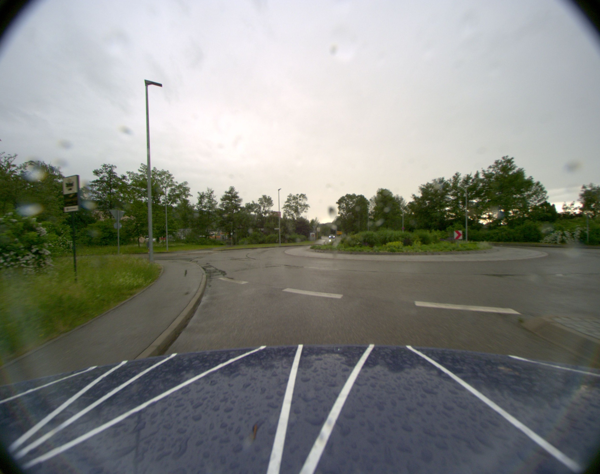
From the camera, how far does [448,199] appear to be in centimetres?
3757

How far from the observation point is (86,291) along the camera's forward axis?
16.7 feet

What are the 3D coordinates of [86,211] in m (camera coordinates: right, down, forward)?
(-38.36, -4.98, 37.68)

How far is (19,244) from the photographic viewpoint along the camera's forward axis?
643 cm

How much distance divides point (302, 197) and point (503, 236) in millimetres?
54148

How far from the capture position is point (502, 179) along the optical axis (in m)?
36.7

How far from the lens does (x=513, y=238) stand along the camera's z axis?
82.7 feet

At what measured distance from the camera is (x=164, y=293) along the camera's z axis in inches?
221

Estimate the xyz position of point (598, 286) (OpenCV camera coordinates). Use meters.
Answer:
(8.23, 1.30, 5.84)

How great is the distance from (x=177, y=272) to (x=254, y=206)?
2139 inches

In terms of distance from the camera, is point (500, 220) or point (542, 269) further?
point (500, 220)

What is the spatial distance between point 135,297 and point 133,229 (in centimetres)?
2922

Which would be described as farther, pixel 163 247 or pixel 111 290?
pixel 163 247

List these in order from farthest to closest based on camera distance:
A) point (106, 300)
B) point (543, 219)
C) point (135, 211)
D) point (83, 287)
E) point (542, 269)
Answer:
point (543, 219) > point (135, 211) > point (542, 269) > point (83, 287) > point (106, 300)

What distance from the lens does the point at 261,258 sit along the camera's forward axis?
550 inches

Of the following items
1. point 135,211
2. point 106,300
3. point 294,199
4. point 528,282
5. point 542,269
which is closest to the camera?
point 106,300

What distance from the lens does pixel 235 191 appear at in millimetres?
58810

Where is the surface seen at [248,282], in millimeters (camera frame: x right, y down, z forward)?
(-1832, 1482, 7304)

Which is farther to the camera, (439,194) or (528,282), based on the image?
(439,194)

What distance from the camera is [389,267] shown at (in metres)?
9.22

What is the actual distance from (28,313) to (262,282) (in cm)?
484

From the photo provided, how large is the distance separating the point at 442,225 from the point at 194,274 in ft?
134

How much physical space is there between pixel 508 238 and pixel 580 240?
5.26 metres
